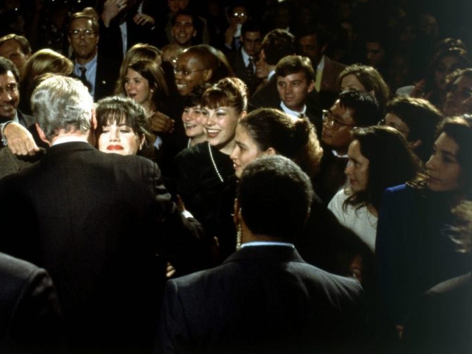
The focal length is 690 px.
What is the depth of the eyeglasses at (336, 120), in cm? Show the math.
Edges: (323, 110), (351, 126)
Physical size: about 20.1 cm
Size in the image = sqrt((351 - 323)^2 + (126 - 110)^2) = 32 px
Distance from the camera = focal length * physical size / size in the image = 690 * 20.1 / 32 = 433.4 cm
